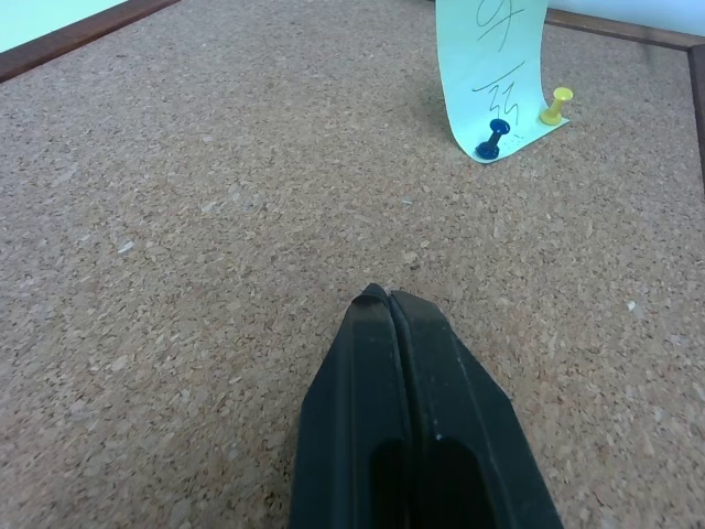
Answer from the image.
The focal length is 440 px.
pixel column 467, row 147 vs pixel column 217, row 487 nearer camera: pixel column 217, row 487
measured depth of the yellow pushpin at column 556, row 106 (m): 0.163
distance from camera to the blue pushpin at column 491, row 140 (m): 0.150
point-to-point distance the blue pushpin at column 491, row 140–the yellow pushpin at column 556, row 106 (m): 0.036
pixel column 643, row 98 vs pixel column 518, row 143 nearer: pixel column 518, row 143
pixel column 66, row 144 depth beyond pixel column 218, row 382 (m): 0.052
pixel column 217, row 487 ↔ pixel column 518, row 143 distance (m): 0.144
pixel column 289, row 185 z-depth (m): 0.138
